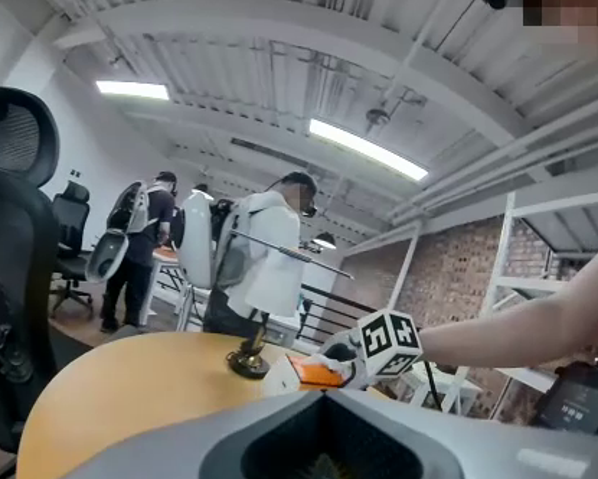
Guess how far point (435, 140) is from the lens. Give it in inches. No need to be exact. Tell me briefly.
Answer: The camera sees point (435, 140) at a depth of 88 in.
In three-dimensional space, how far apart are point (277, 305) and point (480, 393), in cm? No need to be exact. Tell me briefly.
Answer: A straight line from point (277, 305) to point (480, 393) would be 198 cm long.
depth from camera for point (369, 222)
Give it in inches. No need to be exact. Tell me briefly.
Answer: The camera is separated from point (369, 222) by 183 in.
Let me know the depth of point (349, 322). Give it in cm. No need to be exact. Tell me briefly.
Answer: From where the picture was taken, point (349, 322) is about 352 cm away.
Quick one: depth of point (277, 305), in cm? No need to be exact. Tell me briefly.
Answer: In camera coordinates, point (277, 305) has a depth of 60 cm.
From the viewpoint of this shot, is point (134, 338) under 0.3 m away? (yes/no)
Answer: No.
